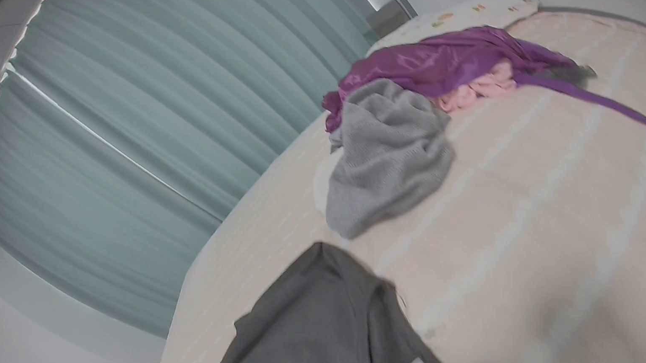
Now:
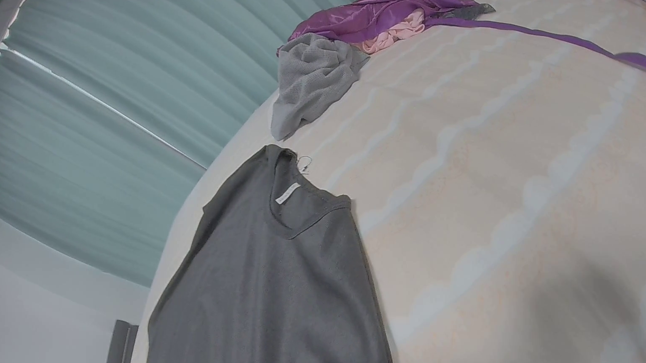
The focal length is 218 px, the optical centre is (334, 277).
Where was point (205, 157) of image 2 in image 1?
[217, 205]
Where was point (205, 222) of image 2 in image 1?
[241, 342]
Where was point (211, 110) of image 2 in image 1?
[223, 156]
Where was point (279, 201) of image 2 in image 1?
out of view
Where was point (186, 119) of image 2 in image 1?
[197, 165]
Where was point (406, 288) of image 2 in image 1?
out of view
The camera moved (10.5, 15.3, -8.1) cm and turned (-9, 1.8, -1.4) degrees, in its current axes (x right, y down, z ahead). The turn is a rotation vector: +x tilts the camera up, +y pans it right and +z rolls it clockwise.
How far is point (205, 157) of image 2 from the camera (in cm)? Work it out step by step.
Match in image 1: (217, 205)
Lens distortion: too large to triangulate
Estimated depth ~ 132.0 cm
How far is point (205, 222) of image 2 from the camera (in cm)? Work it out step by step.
Match in image 1: (241, 342)
Lens distortion: too large to triangulate
Estimated depth ~ 37.9 cm
